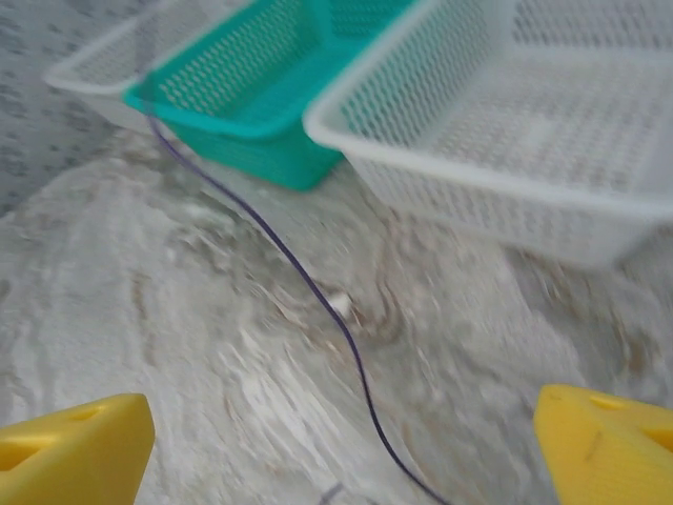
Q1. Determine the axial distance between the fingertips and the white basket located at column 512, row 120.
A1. Approx. 0.349m.

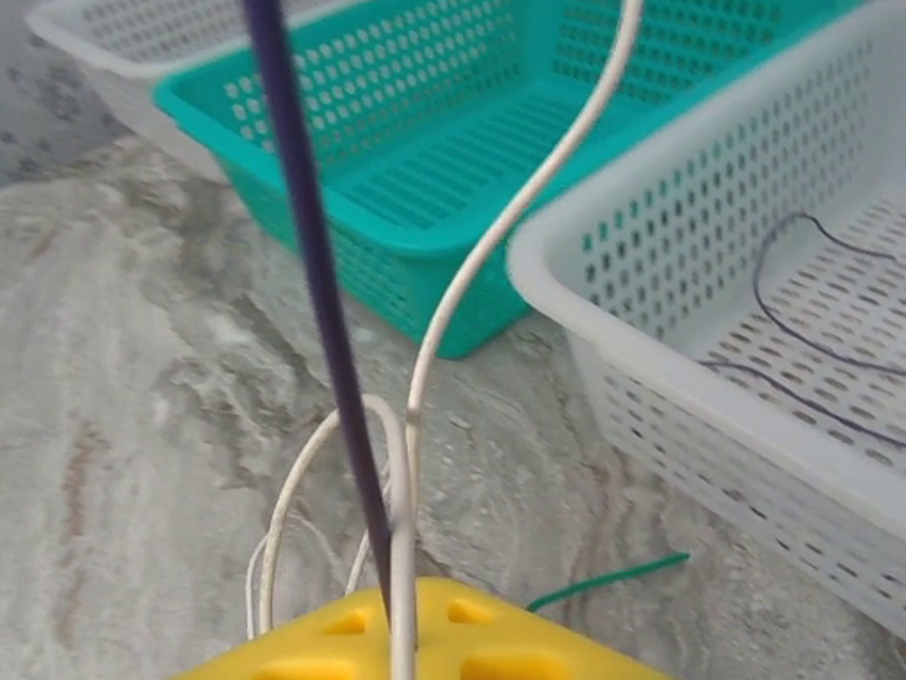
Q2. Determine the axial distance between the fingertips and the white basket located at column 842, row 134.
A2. Approx. 0.336m.

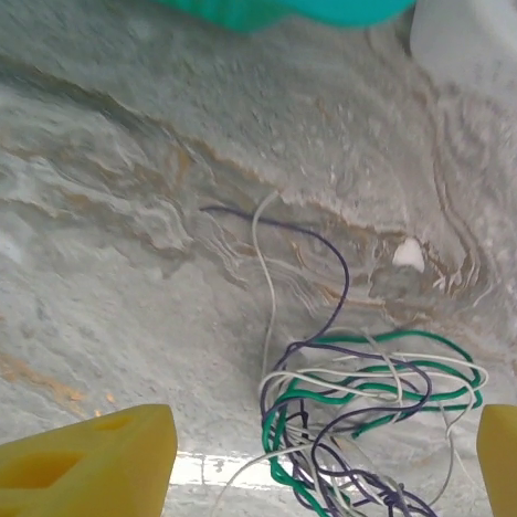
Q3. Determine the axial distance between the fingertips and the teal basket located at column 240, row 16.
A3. Approx. 0.139m.

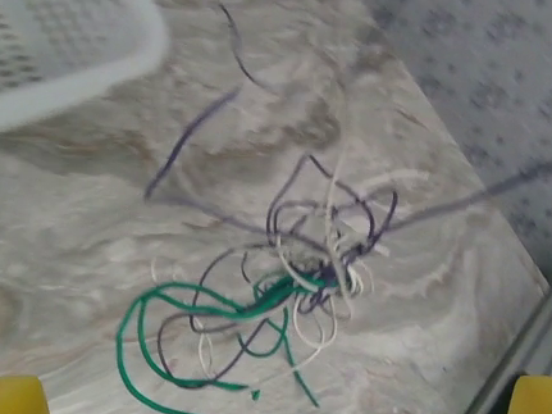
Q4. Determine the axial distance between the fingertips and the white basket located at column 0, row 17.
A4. Approx. 0.326m.

